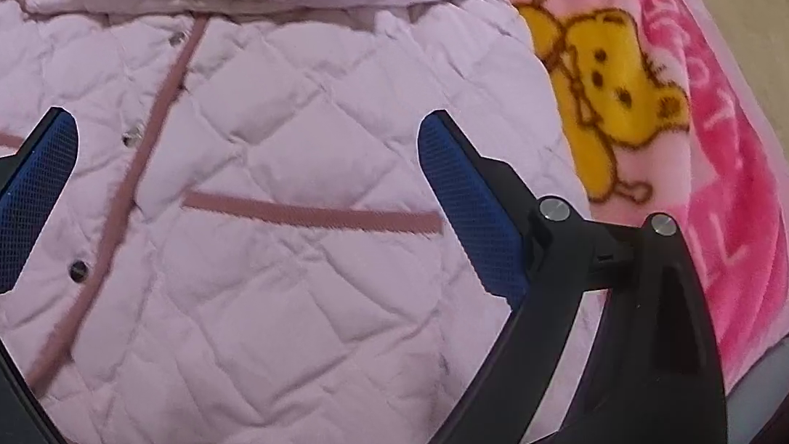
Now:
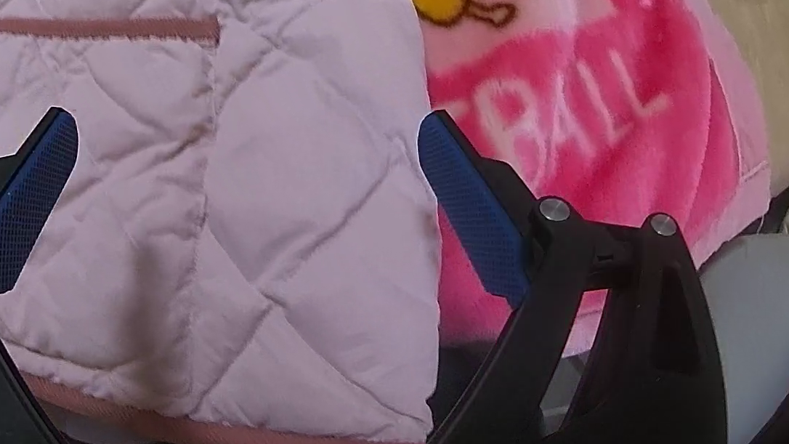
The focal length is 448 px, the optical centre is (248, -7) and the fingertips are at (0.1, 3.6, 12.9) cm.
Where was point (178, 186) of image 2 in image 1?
[420, 359]
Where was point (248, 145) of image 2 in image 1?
[475, 323]
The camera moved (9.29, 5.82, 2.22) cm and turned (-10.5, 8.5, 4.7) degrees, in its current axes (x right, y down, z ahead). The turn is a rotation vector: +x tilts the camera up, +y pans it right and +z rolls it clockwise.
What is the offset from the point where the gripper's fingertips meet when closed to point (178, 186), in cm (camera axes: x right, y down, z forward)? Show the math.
In image 1: (420, 359)
Lens distortion: too large to triangulate
Depth ~ 15.6 cm
Right of the camera ~ -2.6 cm
Down from the camera ~ 7.3 cm
From the fingertips = (right, down, depth) - fingertips = (-2.6, 7.3, 15.6) - (0.1, 3.6, 12.9) = (-2.7, 3.7, 2.7) cm
Between the fingers? no
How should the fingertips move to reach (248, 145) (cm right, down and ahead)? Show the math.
In image 1: (475, 323)
Lens distortion: too large to triangulate
Depth ~ 16.2 cm
Right of the camera ~ 0.0 cm
Down from the camera ~ 5.8 cm
From the fingertips = (right, down, depth) - fingertips = (0.0, 5.8, 16.2) - (0.1, 3.6, 12.9) = (-0.1, 2.2, 3.3) cm
Between the fingers? no
